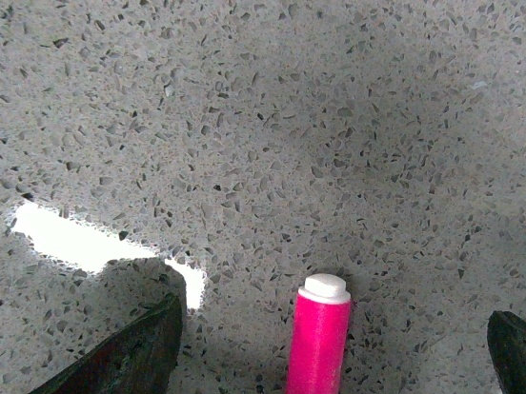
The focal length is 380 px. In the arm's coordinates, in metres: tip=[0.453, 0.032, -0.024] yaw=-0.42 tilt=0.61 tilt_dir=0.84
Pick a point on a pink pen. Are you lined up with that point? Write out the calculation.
Pink pen: pixel (325, 300)
Where the gripper would land if it went straight down: (334, 318)
Error right in the picture ≈ -0.003 m
Error up in the picture ≈ 0.005 m
Picture right, in the arm's axes = (cos(yaw), sin(yaw)) = (cos(-0.42), sin(-0.42)) = (0.913, -0.408)
Picture up, in the arm's axes = (-sin(yaw), cos(yaw)) = (0.408, 0.913)
Move = error right × picture right + error up × picture up = -0.003 × (0.913, -0.408) + 0.005 × (0.408, 0.913) = (-0.001, 0.006) m
New position = tip + move = (0.453, 0.032) + (-0.001, 0.006) = (0.452, 0.038) m
Length of the move = √((-0.001)² + 0.006²) = 0.006 m
Lined up (within 0.02 m)? 0.006 < 0.02, so yes
